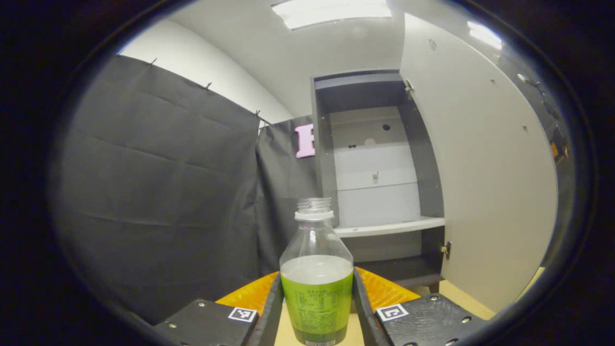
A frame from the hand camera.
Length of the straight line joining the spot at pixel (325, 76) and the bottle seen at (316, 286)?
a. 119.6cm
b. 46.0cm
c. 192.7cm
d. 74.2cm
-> d.
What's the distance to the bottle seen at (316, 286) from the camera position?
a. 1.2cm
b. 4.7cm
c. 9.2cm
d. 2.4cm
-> c.
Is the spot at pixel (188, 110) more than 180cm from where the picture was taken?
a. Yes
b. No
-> b.
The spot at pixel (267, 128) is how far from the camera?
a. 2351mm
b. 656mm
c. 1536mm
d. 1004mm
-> c.
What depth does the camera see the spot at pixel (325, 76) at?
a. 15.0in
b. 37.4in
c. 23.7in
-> c.
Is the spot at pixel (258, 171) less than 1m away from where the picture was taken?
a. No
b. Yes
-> a.
